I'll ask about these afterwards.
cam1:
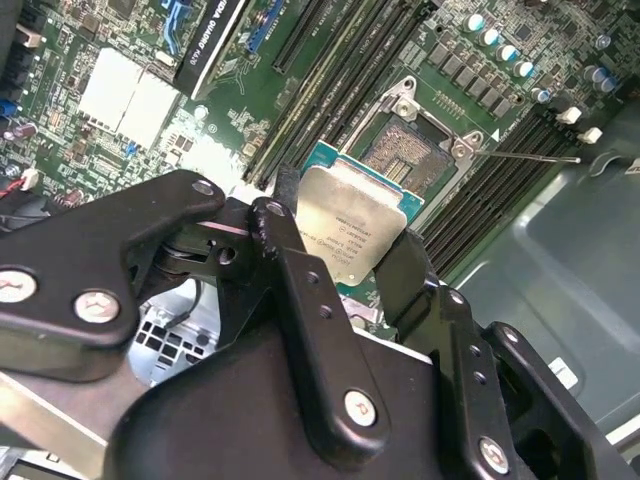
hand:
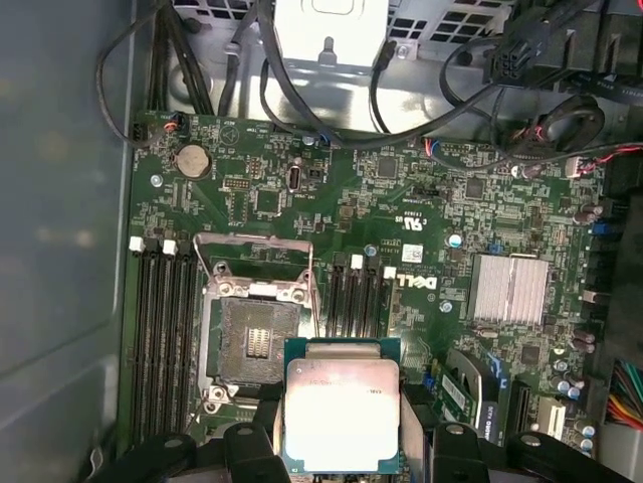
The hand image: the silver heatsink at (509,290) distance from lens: 0.253m
